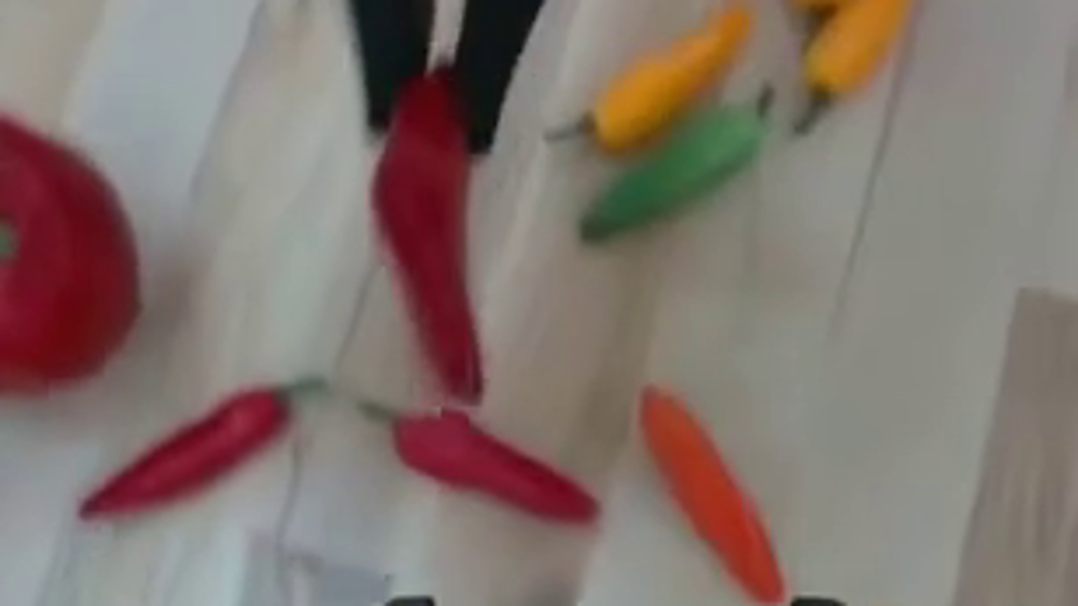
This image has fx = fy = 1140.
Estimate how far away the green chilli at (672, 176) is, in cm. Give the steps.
True size ≈ 5.7 cm
Endpoints: (588, 239), (765, 107)
Size in the image = √((765 - 588)² + (239 - 107)²) = 221 px
Distance = focal length · true size / size in the image = 1140 · 5.7 / 221 = 29.4 cm
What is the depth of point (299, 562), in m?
0.28
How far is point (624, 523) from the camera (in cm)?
28.2
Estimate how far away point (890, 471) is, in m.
0.28
